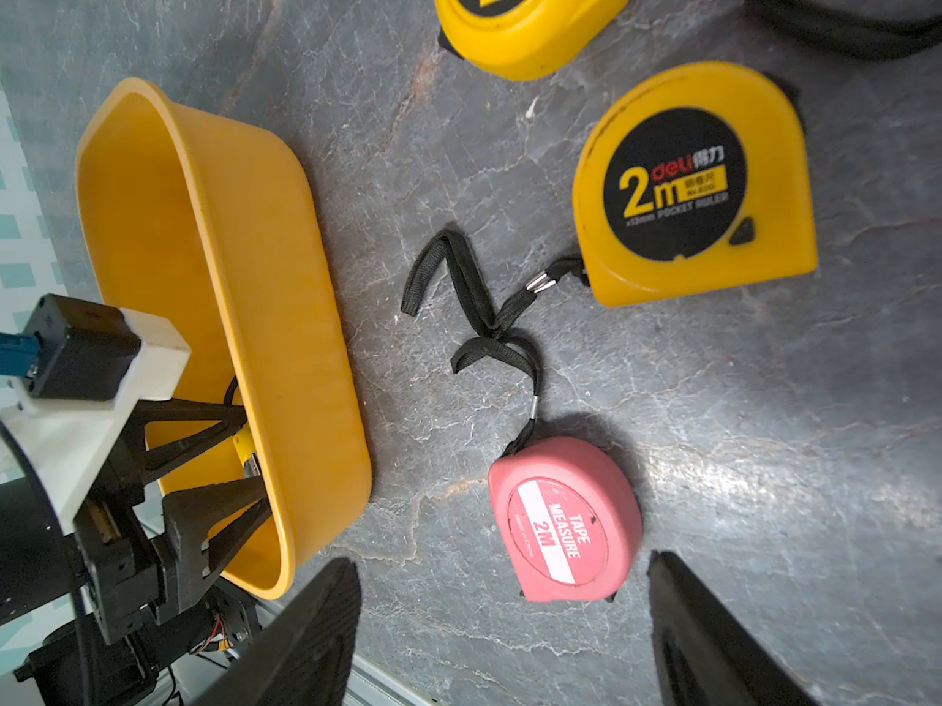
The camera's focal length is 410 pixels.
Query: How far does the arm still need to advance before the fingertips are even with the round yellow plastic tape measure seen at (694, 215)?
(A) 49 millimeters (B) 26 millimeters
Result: (A) 49 millimeters
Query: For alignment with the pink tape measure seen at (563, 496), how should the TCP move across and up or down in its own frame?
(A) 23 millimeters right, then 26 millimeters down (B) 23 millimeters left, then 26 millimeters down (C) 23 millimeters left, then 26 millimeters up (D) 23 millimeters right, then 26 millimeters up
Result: (A) 23 millimeters right, then 26 millimeters down
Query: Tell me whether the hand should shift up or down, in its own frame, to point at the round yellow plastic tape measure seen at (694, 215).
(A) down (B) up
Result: (B) up
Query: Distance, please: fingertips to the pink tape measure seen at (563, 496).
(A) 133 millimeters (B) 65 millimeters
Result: (B) 65 millimeters
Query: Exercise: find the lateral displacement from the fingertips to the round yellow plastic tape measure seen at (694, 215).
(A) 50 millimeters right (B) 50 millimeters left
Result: (A) 50 millimeters right
